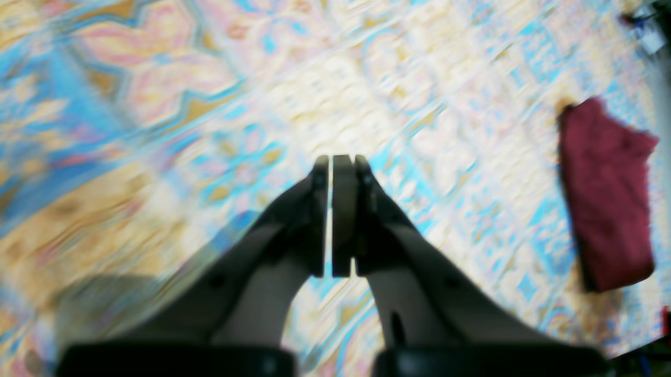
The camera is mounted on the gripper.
Input: How far off is the point at (541, 103) from whoever took this picture?
Output: 38.5 cm
Input: I'm trying to figure out if the point at (456, 236) or the point at (225, 95) is closer to the camera. Which?
Output: the point at (225, 95)
Input: which of the point at (301, 261) and the point at (651, 295) does the camera see from farther away
Output: the point at (651, 295)
Input: What distance separates the point at (272, 153) from the camera?
Output: 20.3 cm
